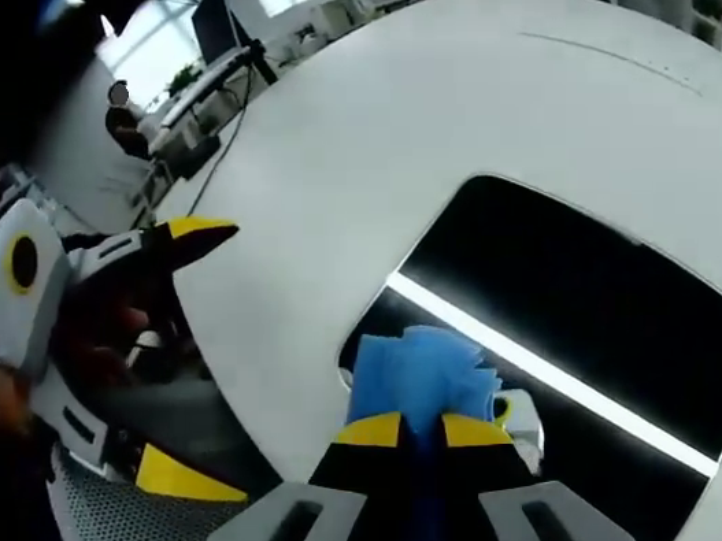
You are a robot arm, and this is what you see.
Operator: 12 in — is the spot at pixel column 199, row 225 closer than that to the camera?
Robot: yes
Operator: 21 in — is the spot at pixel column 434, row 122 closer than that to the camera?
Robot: yes
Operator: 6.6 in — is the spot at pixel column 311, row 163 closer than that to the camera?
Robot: no
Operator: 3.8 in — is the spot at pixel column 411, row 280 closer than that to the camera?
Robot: no
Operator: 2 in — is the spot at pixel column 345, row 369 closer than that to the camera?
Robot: no
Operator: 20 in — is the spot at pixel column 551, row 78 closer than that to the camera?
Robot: yes
